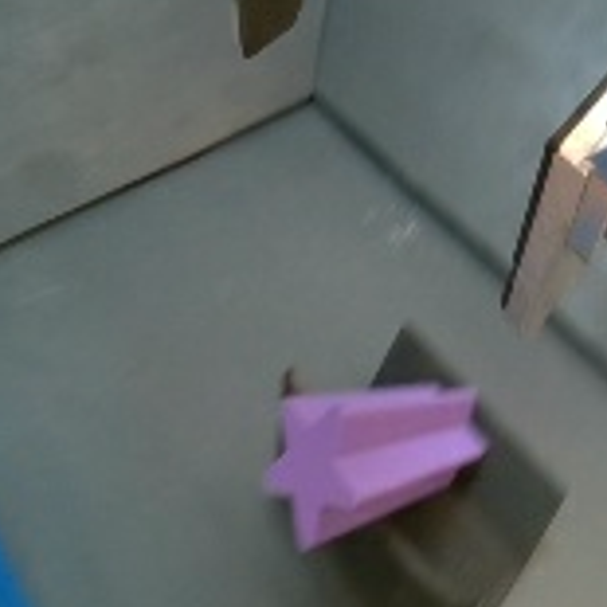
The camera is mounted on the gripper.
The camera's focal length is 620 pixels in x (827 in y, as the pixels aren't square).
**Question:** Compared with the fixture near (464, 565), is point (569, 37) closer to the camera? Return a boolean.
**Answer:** false

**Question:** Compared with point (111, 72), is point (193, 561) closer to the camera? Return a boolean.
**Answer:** true

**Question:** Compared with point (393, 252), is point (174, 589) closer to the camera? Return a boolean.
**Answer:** true

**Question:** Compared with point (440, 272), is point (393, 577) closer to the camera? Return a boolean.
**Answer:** true

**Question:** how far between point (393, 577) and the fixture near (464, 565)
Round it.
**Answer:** 6 cm

